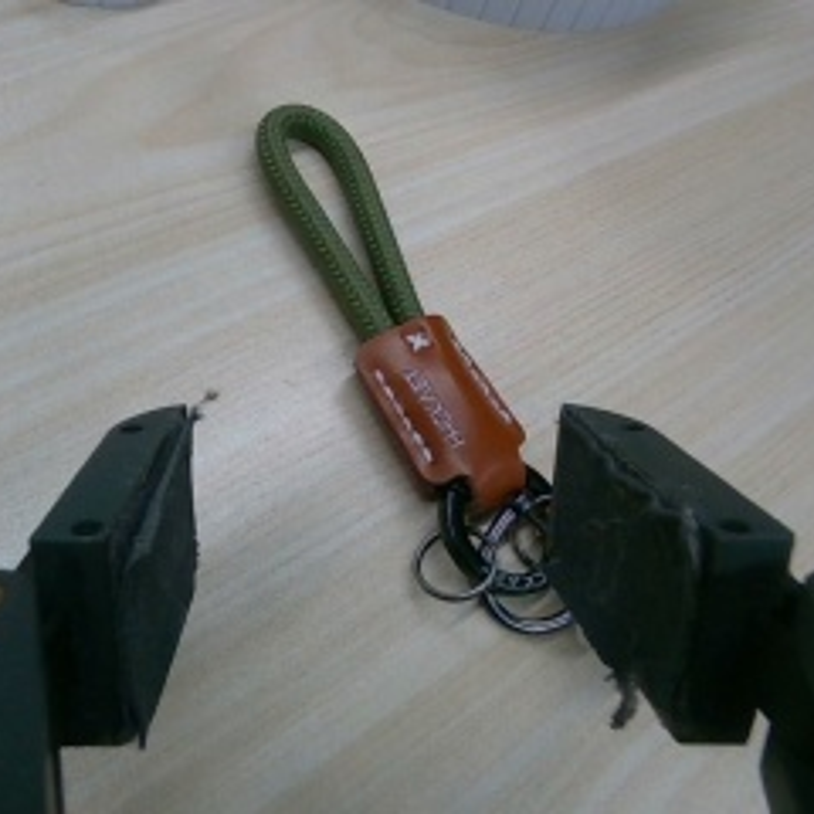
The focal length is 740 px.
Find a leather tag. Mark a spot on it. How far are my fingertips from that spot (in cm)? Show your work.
Where the fingertips would meet: at (378, 456), depth ≈ 11.4 cm
Leather tag: at (439, 408), depth ≈ 14.8 cm
Forward = object depth - fingertip depth = 14.8 - 11.4 = 3.4 cm
Right of the fingertips ≈ 1.5 cm
Down from the fingertips ≈ -0.7 cm
Straight-line distance = √(forward² + right² + down²) = √(3.4² + 1.5² + (-0.7)²) = 3.8 cm
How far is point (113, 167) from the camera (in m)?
0.169
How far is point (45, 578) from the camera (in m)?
0.069
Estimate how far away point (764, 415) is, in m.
0.180
